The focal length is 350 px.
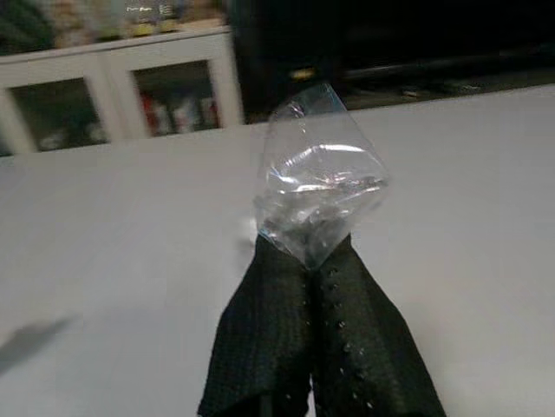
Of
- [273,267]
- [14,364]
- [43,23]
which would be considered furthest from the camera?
[43,23]

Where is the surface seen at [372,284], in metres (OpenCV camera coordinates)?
(0.019, 0.016, 0.070)

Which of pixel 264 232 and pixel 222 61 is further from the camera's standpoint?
pixel 222 61

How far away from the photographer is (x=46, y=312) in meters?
0.25

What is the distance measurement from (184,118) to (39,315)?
0.90 m

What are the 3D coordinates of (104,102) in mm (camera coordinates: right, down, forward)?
(-494, -292, 980)

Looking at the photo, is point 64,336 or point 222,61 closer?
point 64,336

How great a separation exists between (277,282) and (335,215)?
2.7 centimetres

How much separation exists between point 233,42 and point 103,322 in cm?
88.7

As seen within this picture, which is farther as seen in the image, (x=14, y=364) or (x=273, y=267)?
(x=14, y=364)

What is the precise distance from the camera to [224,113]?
100.4cm

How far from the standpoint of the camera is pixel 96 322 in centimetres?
23.5

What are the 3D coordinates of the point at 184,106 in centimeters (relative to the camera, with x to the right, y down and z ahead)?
(-28.9, -30.1, 106.1)

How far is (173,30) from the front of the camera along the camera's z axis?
95.6 centimetres

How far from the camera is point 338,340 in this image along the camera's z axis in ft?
0.20

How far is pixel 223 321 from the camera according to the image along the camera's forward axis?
0.07 metres

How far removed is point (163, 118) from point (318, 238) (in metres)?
1.09

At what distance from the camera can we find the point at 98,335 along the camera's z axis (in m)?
0.22

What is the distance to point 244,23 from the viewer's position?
0.95 metres

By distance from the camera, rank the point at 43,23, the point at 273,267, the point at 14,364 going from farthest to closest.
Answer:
the point at 43,23 > the point at 14,364 > the point at 273,267

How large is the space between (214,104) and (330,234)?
1.05m

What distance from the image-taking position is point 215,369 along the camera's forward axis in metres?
0.06

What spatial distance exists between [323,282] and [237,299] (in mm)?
18
